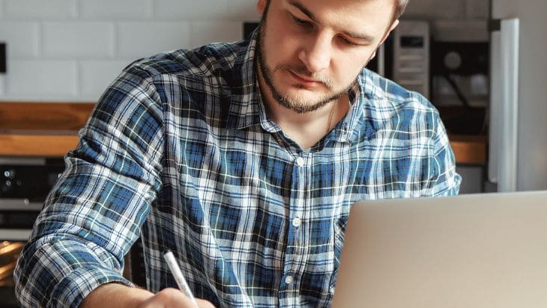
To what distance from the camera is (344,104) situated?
1.60 metres

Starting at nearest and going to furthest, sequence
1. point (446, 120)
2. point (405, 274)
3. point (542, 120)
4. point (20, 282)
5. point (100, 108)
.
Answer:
point (405, 274)
point (20, 282)
point (100, 108)
point (542, 120)
point (446, 120)

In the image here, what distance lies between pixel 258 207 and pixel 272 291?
14cm

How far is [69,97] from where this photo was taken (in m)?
2.99

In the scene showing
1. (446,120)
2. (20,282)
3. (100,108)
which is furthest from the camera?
(446,120)

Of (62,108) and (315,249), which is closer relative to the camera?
(315,249)

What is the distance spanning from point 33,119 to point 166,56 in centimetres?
152

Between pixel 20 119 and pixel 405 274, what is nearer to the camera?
pixel 405 274

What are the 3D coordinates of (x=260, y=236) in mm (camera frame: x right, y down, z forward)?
(-22, 135, 1500)

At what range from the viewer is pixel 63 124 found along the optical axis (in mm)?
2957

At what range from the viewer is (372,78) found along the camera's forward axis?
5.56 ft

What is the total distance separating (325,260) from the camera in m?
1.51

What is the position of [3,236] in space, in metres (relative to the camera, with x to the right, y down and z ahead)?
(-0.71, 0.22, 2.41)

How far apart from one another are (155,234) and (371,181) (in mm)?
378

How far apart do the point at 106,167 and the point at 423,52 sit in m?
1.46

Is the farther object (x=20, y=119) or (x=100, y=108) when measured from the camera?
(x=20, y=119)

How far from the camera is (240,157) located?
4.94ft

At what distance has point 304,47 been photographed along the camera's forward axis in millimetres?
1371

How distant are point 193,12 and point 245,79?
1.46 m

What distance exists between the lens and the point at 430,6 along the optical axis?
9.31ft

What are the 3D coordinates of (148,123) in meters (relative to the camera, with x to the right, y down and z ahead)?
(-0.20, -0.05, 1.47)

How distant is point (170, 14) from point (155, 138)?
5.02 feet

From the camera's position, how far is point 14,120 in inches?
118
